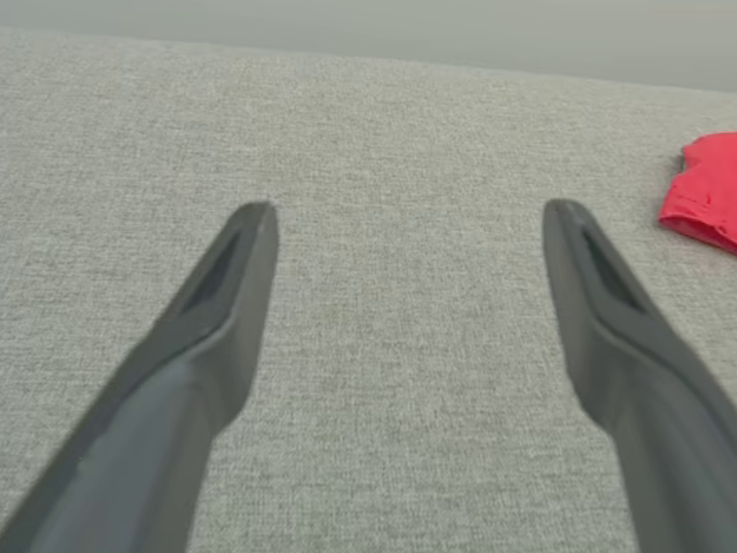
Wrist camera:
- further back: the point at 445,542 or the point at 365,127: The point at 365,127
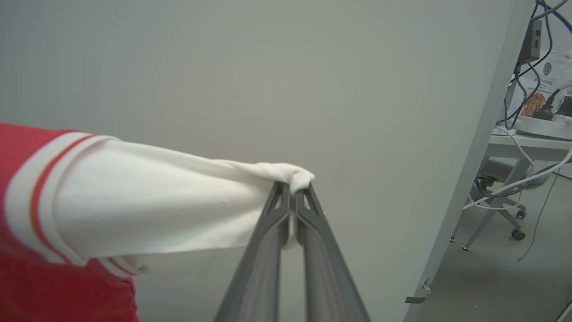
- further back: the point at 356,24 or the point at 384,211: The point at 384,211
